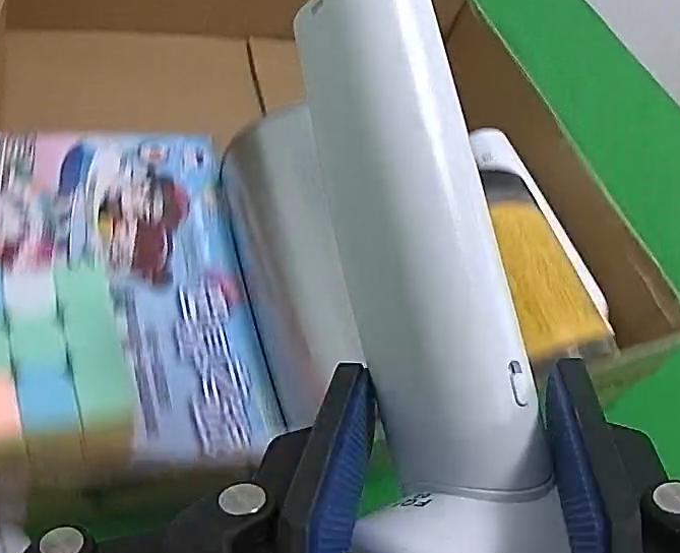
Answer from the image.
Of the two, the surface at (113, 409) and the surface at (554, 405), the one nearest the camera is the surface at (554, 405).
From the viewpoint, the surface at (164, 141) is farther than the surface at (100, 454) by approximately 142 mm.
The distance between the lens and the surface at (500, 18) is 693 mm.
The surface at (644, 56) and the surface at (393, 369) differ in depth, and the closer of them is the surface at (393, 369).
